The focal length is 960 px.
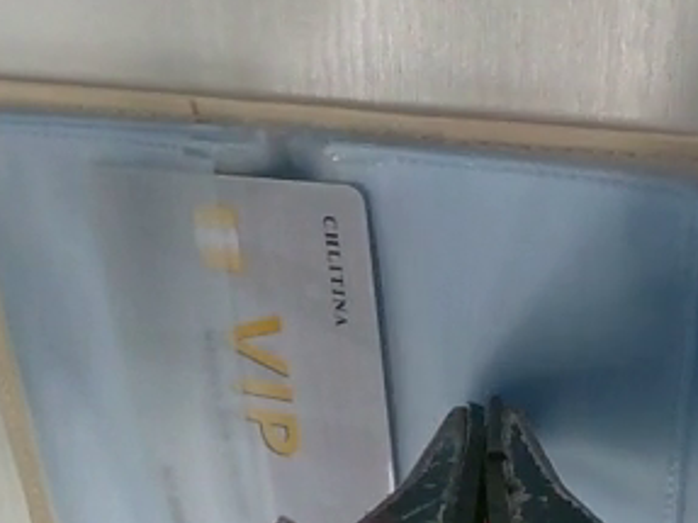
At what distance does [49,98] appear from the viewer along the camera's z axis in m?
0.17

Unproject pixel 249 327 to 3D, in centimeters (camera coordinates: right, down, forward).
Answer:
(-1.6, 1.1, 16.5)

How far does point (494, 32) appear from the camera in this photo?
13.1 cm

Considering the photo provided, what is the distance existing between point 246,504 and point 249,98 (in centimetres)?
7.6

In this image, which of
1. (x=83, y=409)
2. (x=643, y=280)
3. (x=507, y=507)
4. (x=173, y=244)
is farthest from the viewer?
(x=83, y=409)

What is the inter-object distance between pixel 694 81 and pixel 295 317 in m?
0.07

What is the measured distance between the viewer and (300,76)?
14.9 cm

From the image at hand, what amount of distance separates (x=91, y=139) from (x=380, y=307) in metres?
0.06

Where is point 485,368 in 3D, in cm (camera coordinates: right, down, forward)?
(2.1, 1.6, 14.5)

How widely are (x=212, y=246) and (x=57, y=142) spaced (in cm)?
3.3

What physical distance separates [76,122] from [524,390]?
0.283 ft

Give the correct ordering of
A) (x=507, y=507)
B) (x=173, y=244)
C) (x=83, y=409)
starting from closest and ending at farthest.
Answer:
(x=507, y=507), (x=173, y=244), (x=83, y=409)

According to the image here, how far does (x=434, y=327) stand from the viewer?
0.15 m

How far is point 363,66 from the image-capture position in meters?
0.14

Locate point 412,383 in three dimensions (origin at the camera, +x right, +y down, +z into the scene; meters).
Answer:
(0.010, 0.020, 0.153)

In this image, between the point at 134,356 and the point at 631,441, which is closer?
the point at 631,441

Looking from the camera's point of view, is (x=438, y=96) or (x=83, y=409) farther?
(x=83, y=409)

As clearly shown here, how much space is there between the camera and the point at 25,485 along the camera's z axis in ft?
0.72

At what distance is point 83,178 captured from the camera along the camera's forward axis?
0.17m

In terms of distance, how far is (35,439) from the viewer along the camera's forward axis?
0.21 m

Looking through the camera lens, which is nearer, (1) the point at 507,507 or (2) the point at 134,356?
(1) the point at 507,507

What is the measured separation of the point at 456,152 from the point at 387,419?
0.05m

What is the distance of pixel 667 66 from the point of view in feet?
0.39
